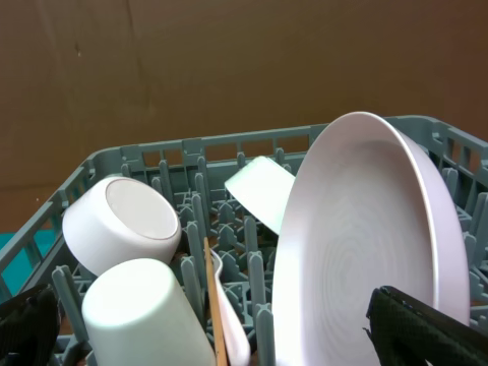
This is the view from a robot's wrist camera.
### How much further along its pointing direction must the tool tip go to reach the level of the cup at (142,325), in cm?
5.4

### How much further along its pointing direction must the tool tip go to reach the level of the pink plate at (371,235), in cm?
10.1

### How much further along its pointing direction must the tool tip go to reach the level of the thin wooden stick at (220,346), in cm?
9.4

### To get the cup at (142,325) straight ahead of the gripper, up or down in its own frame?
down

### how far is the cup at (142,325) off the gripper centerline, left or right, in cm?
3.7 to the left

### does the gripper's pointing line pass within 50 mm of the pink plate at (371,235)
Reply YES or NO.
NO

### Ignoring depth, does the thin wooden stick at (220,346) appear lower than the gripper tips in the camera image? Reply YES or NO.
YES

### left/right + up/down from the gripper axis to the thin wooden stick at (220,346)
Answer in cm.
0.4 to the right and 13.5 down

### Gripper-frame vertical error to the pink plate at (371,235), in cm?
4.4 down

